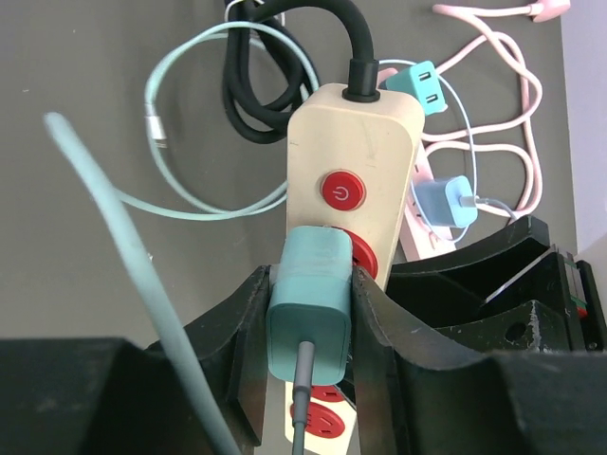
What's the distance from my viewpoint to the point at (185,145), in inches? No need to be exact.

approximately 11 in

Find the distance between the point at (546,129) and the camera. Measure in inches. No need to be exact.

approximately 18 in

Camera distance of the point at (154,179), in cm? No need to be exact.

approximately 28 cm

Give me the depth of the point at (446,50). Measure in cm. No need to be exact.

approximately 39 cm

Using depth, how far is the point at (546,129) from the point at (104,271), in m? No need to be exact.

approximately 0.51 m

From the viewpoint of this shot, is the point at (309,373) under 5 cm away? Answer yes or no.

no

